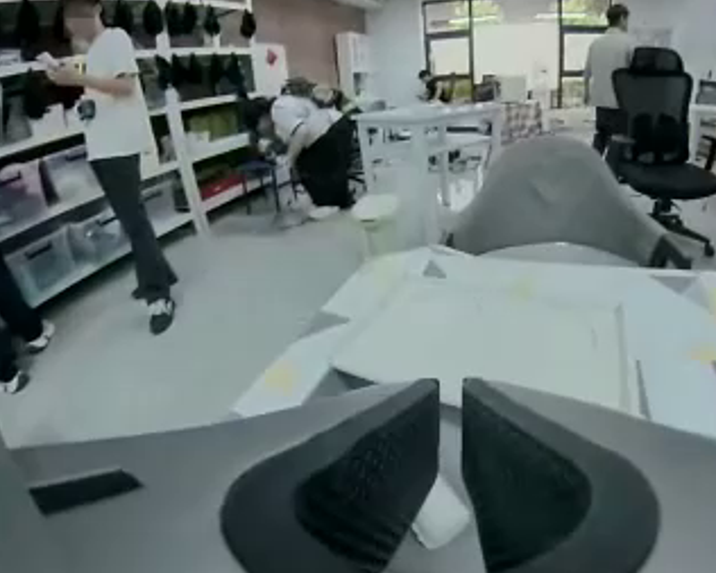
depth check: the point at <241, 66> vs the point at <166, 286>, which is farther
The point at <241, 66>.

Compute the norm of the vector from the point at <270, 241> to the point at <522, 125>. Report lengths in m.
Approx. 2.45 m.

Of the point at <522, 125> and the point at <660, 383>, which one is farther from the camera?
The point at <522, 125>.

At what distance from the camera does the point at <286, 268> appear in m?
Approx. 2.18 m.

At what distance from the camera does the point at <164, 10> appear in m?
Approx. 1.99 m.

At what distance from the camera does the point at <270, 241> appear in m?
Approx. 2.53 m.

